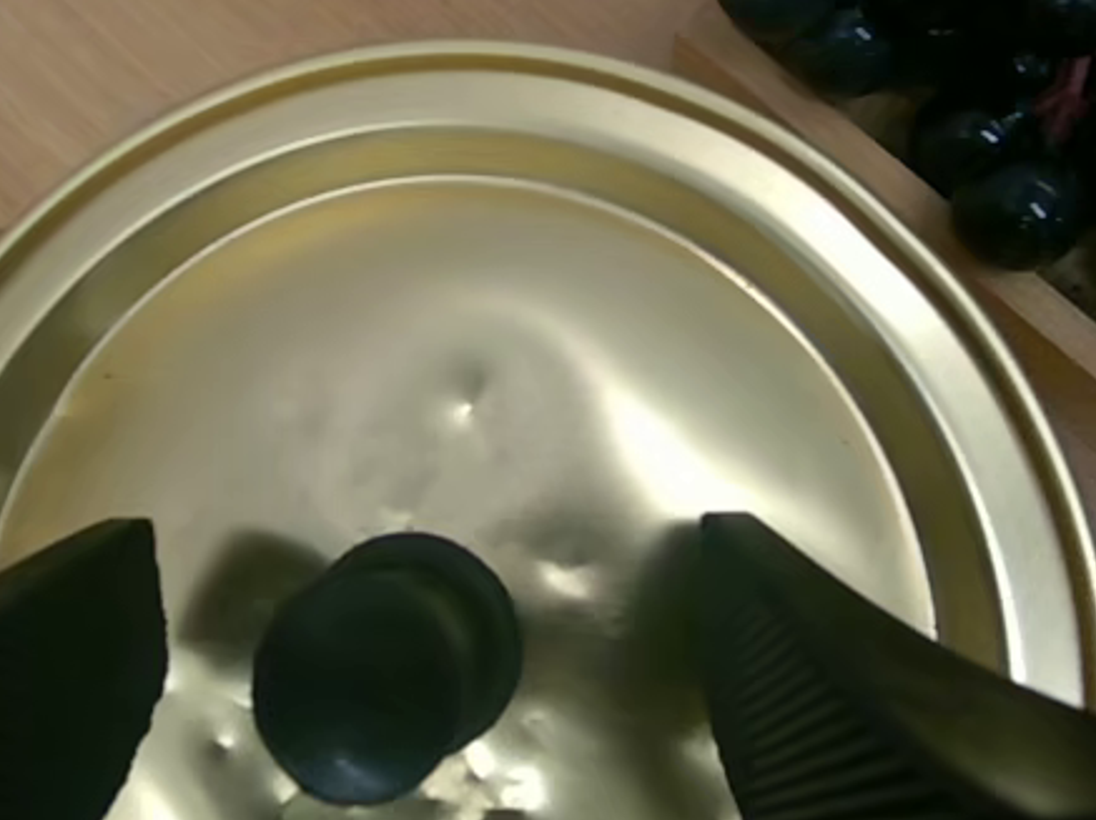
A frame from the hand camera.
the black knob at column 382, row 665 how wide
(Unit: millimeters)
23 mm
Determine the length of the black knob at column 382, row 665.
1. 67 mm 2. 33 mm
2. 33 mm
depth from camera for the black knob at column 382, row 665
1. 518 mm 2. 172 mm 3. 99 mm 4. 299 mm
3. 99 mm
